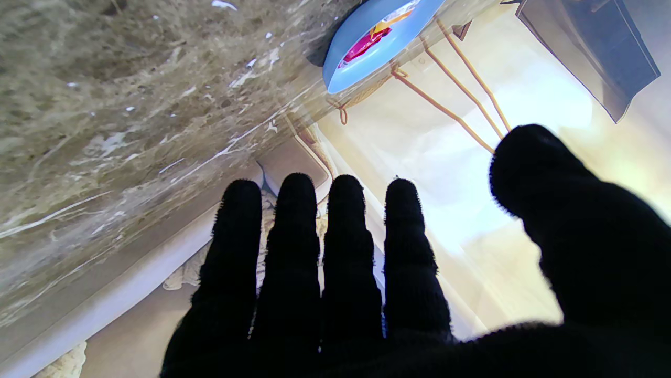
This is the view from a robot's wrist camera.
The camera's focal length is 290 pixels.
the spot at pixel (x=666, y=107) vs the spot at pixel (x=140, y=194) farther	spot at pixel (x=666, y=107)
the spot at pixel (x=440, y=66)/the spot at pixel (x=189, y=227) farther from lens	spot at pixel (x=440, y=66)
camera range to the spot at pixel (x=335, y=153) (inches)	22.1
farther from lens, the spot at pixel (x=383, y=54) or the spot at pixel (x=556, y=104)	spot at pixel (x=556, y=104)
